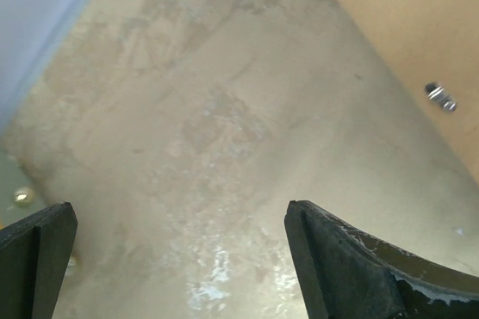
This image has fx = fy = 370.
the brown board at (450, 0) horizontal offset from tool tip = Right by 0.148 m.
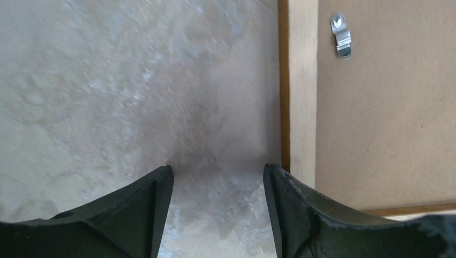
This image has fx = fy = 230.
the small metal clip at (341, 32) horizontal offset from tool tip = Right by 0.069 m.
